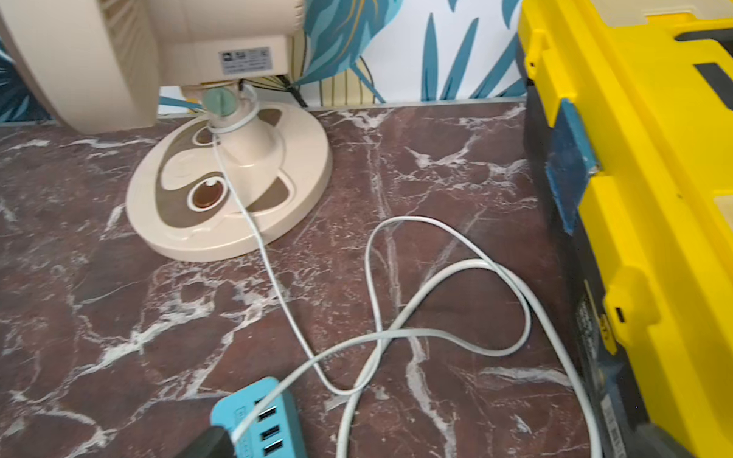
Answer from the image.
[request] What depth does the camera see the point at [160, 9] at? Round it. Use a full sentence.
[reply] From the look of it, the point at [160, 9] is 31cm from the camera.
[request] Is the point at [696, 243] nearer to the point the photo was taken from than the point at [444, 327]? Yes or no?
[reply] Yes
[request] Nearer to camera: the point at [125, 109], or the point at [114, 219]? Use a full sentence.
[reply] Comparing how far the point at [125, 109] and the point at [114, 219] are from the camera, the nearer is the point at [125, 109].
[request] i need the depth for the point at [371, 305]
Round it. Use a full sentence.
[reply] The camera is separated from the point at [371, 305] by 37cm.
